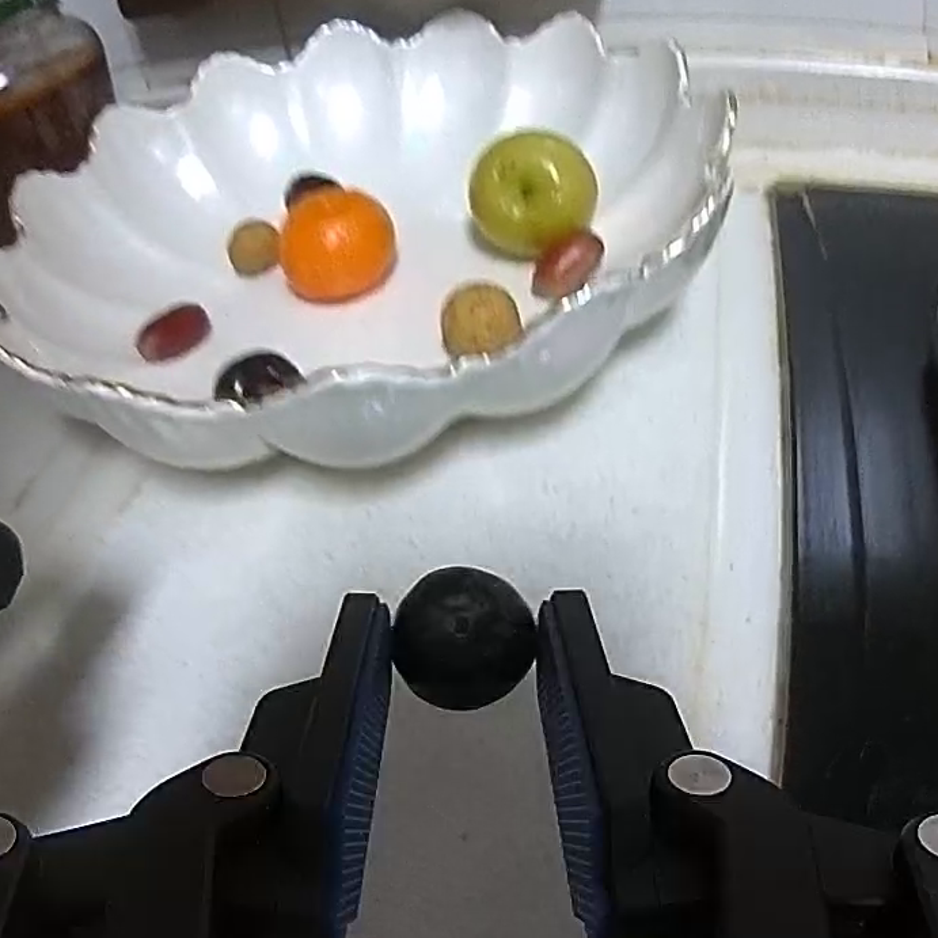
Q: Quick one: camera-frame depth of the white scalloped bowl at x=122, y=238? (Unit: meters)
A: approx. 0.345 meters
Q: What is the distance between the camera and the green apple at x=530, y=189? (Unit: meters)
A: approx. 0.294 meters
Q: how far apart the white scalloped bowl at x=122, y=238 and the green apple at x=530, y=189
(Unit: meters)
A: approx. 0.181 meters
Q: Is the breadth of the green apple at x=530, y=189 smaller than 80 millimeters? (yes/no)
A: yes
